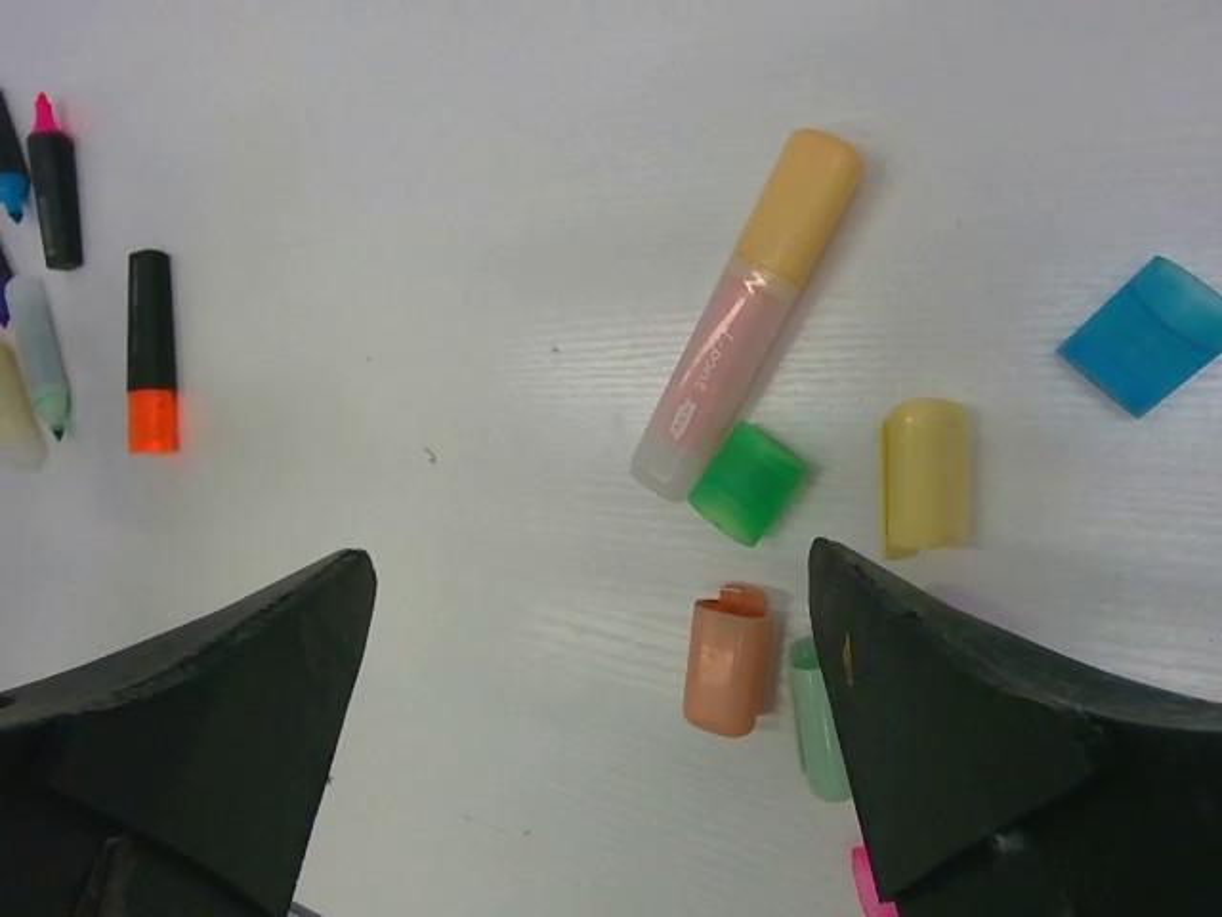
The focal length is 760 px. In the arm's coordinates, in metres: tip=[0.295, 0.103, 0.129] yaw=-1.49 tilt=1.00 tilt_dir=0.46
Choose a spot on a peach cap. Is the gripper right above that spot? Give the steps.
Peach cap: pixel (800, 199)
Going straight down, the gripper lands at: (753, 532)
Gap right in the picture ≈ 0.021 m
Gap up in the picture ≈ 0.094 m
Picture right, in the arm's axes = (cos(yaw), sin(yaw)) = (cos(-1.49), sin(-1.49)) = (0.081, -0.997)
Picture up, in the arm's axes = (-sin(yaw), cos(yaw)) = (0.997, 0.081)
Move = gap right × picture right + gap up × picture up = 0.021 × (0.081, -0.997) + 0.094 × (0.997, 0.081) = (0.095, -0.013) m
Target = tip + move = (0.295, 0.103) + (0.095, -0.013) = (0.390, 0.090) m
Distance to move = √(0.095² + (-0.013)²) = 0.096 m
Lined up (within 0.02 m)? 0.096 ≥ 0.02, so no
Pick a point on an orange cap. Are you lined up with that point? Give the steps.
Orange cap: pixel (151, 421)
Going straight down, the gripper lands at: (753, 532)
Gap right in the picture ≈ -0.316 m
Gap up in the picture ≈ 0.050 m
Picture right, in the arm's axes = (cos(yaw), sin(yaw)) = (cos(-1.49), sin(-1.49)) = (0.081, -0.997)
Picture up, in the arm's axes = (-sin(yaw), cos(yaw)) = (0.997, 0.081)
Move = gap right × picture right + gap up × picture up = -0.316 × (0.081, -0.997) + 0.050 × (0.997, 0.081) = (0.024, 0.319) m
Target = tip + move = (0.295, 0.103) + (0.024, 0.319) = (0.319, 0.422) m
Distance to move = √(0.024² + 0.319²) = 0.320 m
Lined up (within 0.02 m)? 0.320 ≥ 0.02, so no
